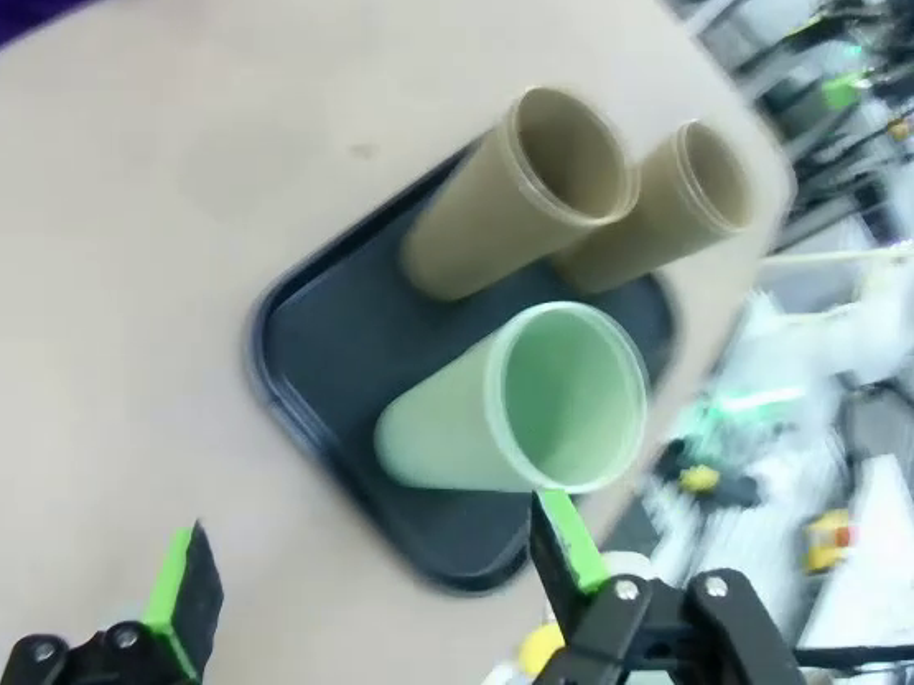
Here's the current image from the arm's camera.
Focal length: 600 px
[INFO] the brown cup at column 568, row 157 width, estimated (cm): 7.3
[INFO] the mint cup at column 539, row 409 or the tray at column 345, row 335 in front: mint cup
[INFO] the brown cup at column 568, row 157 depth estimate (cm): 35.0
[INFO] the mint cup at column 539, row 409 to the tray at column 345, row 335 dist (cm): 13.7
